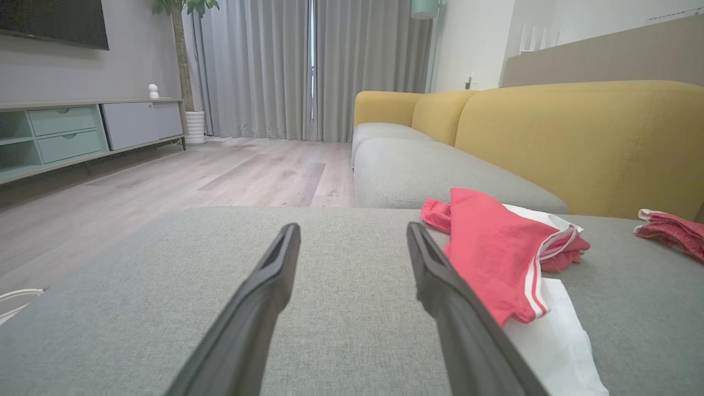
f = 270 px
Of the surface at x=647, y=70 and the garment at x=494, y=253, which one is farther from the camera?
The surface at x=647, y=70 is farther.
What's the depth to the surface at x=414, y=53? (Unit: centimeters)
The camera is 333.2 centimeters from the surface at x=414, y=53.
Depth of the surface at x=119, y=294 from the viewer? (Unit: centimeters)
I'd estimate 27.0 centimeters.
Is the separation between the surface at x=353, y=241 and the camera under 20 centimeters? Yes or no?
No
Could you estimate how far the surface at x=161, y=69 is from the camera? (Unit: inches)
105.7 inches, roughly.
